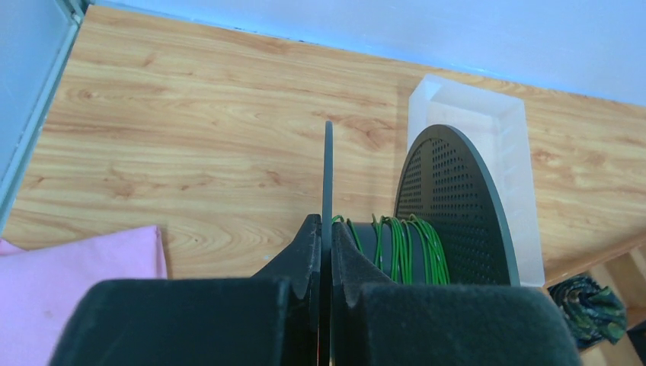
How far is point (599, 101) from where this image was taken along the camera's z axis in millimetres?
646

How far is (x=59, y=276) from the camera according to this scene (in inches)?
12.58

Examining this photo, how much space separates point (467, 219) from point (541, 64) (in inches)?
23.11

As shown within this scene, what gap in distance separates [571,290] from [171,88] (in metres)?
0.601

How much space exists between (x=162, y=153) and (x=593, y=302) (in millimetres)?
587

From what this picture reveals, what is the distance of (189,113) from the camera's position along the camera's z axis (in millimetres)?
451

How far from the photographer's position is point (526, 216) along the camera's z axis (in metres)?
0.462

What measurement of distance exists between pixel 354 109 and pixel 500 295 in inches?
19.55

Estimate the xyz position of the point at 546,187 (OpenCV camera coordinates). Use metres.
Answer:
(0.362, 0.003, 0.541)

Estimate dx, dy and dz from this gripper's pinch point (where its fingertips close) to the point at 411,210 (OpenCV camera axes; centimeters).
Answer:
(5.3, -0.3, 6.1)

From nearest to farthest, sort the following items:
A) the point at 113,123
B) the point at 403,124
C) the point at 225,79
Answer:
the point at 113,123 → the point at 225,79 → the point at 403,124

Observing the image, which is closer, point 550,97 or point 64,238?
point 64,238

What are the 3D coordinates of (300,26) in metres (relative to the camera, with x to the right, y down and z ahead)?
(-0.045, -0.255, 0.522)

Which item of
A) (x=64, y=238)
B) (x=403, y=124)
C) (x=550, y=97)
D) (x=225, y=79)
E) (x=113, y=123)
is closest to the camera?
(x=64, y=238)

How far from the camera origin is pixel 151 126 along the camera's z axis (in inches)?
17.04

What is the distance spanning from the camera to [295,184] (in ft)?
1.472

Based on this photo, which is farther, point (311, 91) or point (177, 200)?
point (311, 91)

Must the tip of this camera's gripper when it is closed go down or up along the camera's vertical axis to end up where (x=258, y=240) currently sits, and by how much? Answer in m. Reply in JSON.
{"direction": "down", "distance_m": 0.049}

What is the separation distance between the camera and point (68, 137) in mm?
405

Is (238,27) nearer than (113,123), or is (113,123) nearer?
(113,123)

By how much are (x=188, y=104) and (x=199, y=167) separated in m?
0.097

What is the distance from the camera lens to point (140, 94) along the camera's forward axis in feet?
1.459

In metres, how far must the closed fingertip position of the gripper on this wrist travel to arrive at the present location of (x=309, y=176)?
0.311

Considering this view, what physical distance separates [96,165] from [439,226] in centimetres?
41.6

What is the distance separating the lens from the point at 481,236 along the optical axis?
13.1 cm

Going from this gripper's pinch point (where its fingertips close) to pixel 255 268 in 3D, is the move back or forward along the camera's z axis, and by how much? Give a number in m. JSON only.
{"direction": "forward", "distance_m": 0.251}

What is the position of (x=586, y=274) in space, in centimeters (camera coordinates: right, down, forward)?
(35.6, 12.1, 45.0)
